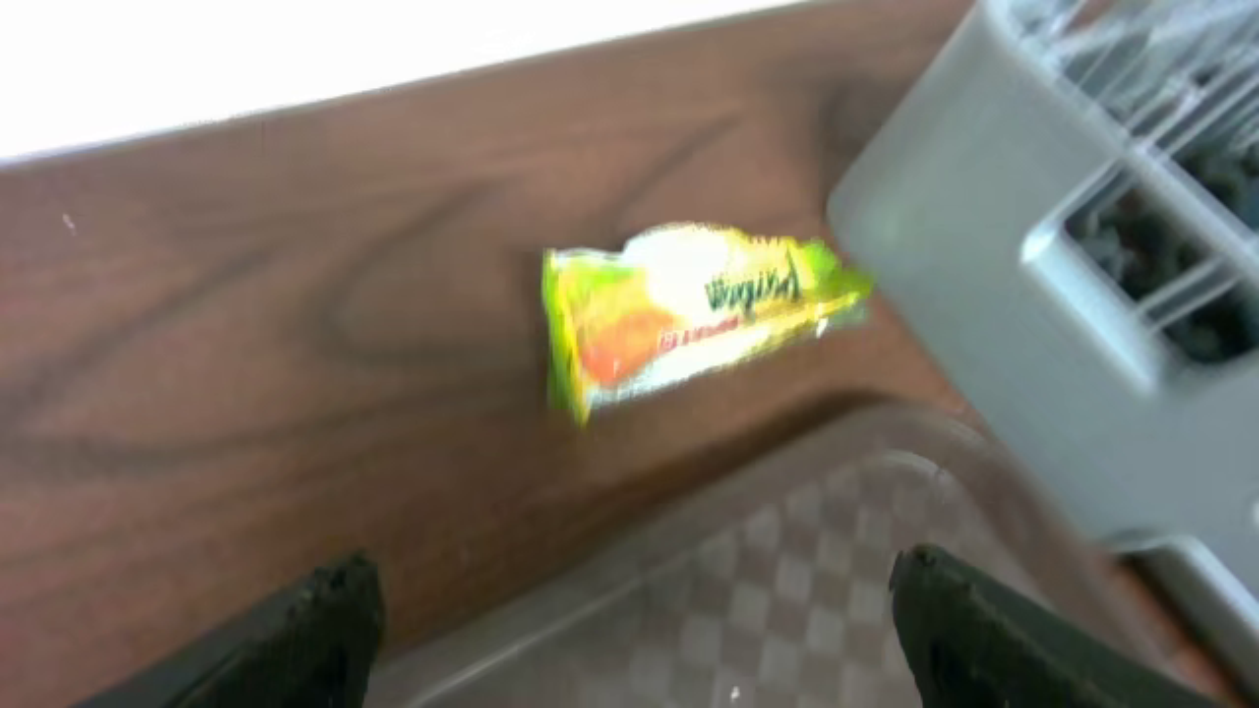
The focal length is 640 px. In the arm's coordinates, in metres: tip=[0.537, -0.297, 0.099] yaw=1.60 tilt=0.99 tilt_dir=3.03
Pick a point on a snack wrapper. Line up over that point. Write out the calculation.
Snack wrapper: at (671, 307)
Going straight down, the gripper lands at: (558, 647)
Gap right in the picture: about 0.033 m
Gap up in the picture: about 0.113 m
Picture right, in the arm's axes = (cos(yaw), sin(yaw)) = (cos(1.60), sin(1.60)) = (-0.029, 1.000)
Picture up, in the arm's axes = (-sin(yaw), cos(yaw)) = (-1.000, -0.029)
Move = gap right * picture right + gap up * picture up = 0.033 * (-0.029, 1.000) + 0.113 * (-1.000, -0.029) = (-0.114, 0.030) m
Target = tip + move = (0.537, -0.297) + (-0.114, 0.030) = (0.423, -0.267) m
Length of the move = sqrt((-0.114)^2 + 0.030^2) = 0.118 m
Already lined up (within 0.02 m)? 0.118 >= 0.02, so no
